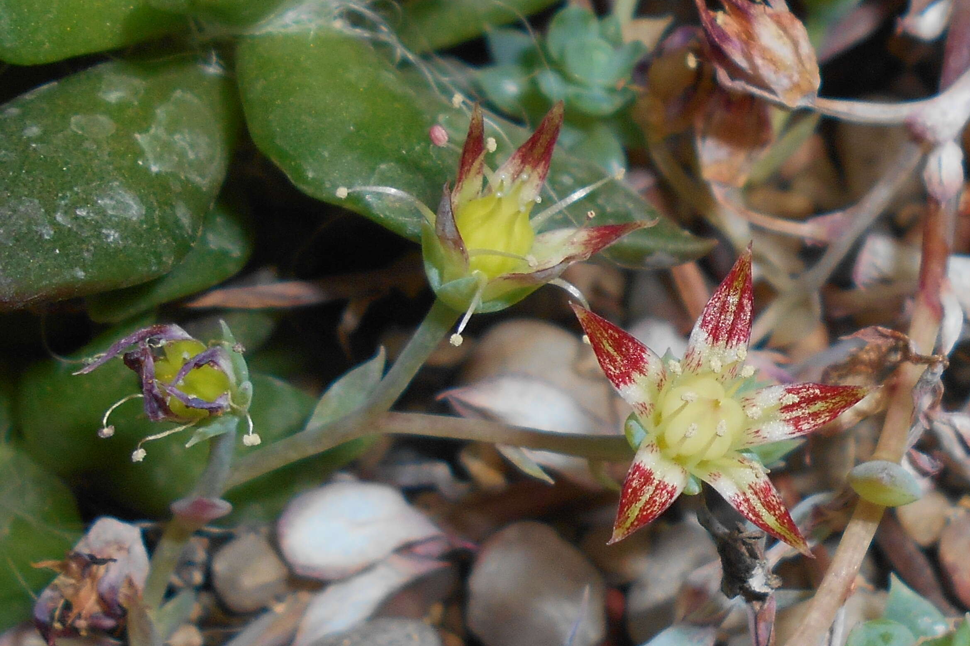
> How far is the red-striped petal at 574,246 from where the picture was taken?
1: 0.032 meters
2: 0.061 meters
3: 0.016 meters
2
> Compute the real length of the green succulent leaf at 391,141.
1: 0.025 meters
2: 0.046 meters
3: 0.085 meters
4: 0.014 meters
1
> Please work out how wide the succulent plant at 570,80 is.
0.010 meters.
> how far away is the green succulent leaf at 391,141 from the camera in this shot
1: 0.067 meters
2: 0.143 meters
1
